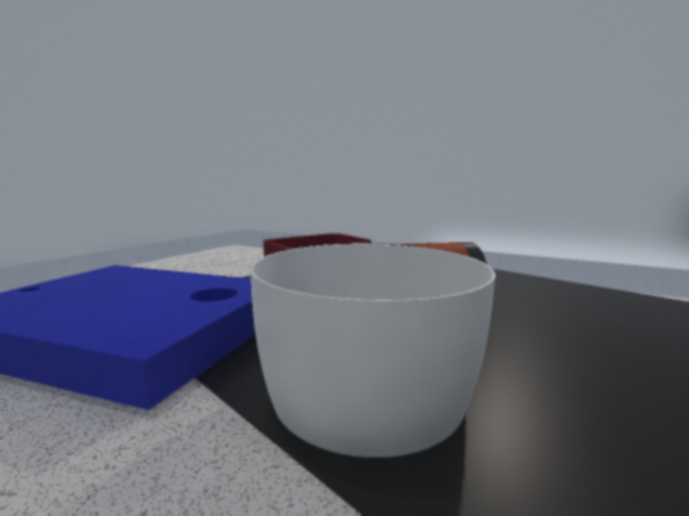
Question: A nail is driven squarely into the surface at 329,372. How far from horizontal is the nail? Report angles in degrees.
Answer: 4

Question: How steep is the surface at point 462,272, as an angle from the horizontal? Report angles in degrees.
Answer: 89

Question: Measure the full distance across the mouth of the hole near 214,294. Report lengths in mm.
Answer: 37

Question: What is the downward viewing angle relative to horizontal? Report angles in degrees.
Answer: 12

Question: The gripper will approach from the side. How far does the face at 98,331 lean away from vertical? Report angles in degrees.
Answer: 90

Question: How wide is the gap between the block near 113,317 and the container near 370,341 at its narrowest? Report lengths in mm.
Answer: 44

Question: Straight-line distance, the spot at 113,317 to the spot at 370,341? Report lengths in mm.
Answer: 194

